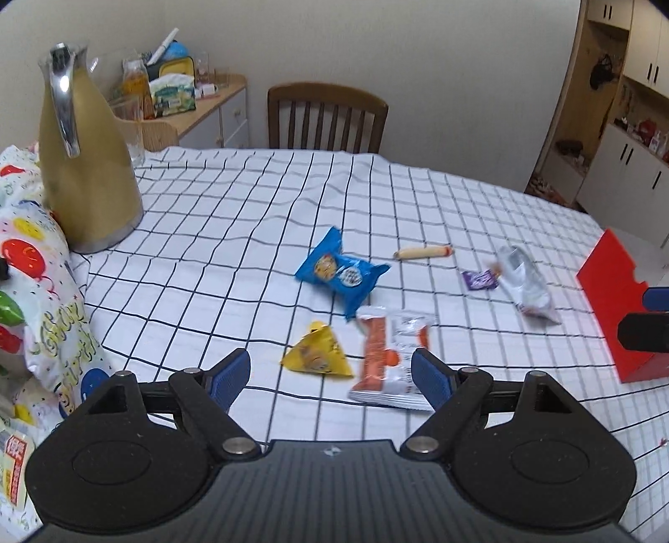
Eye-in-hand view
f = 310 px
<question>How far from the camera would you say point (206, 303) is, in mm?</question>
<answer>317</answer>
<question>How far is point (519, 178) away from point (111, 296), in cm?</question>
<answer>157.9</answer>
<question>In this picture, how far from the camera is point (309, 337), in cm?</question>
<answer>24.9</answer>
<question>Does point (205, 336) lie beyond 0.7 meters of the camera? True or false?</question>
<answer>False.</answer>
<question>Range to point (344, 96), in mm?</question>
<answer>998</answer>
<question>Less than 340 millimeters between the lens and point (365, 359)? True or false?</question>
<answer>True.</answer>
